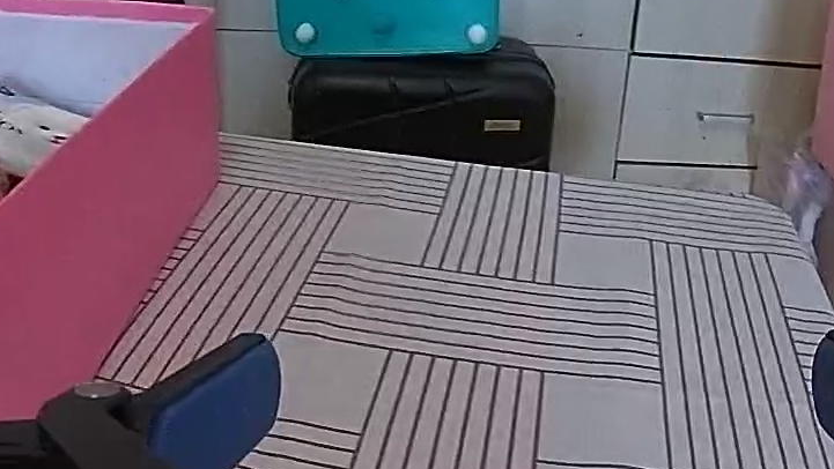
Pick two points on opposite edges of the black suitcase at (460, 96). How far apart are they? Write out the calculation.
Physical span ~ 33.4 cm
Edge pixels: (291, 78), (554, 107)
Apparent span = sqrt((554 - 291)**2 + (107 - 78)**2) = 265 px
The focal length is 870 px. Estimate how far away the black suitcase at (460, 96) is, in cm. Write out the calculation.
Distance = focal length * physical span / apparent span = 870 * 33.4 / 265 = 109.7 cm
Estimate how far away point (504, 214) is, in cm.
50.2
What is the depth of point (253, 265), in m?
0.420
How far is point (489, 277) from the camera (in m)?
0.440
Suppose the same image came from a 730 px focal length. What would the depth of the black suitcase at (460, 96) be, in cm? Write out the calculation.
Distance = focal length * physical span / apparent span = 730 * 33.4 / 265 = 92.0 cm
